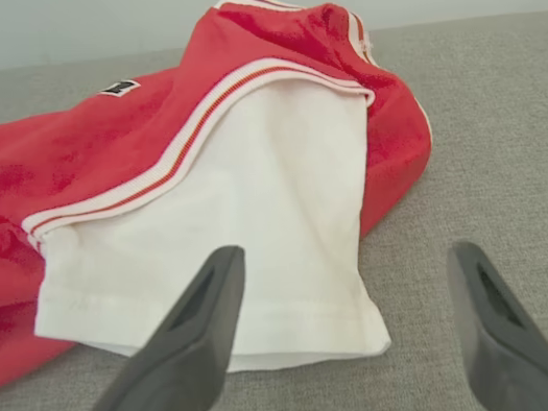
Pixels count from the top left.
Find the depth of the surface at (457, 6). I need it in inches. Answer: 21 inches
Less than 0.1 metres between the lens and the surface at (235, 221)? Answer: no
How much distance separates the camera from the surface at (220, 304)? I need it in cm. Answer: 10 centimetres
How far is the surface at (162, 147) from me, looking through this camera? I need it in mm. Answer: 231 millimetres
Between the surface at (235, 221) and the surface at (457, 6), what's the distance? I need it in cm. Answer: 45 centimetres
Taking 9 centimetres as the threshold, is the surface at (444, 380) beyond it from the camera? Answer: yes
